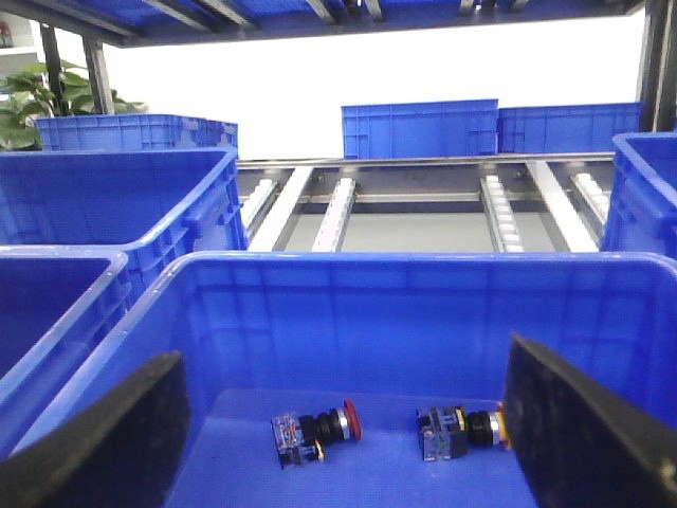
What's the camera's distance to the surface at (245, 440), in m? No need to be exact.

0.49 metres

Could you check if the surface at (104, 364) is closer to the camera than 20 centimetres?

no

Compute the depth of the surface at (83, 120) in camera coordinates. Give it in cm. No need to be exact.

157 centimetres

